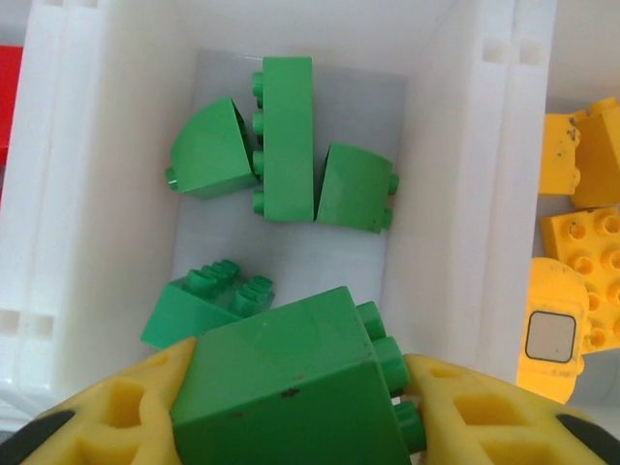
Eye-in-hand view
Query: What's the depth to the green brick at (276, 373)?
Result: Close to 69 mm.
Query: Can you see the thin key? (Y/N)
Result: N
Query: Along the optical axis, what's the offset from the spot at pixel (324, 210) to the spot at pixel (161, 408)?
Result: Something like -82 mm.
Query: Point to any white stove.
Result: I don't see any white stove in this image.
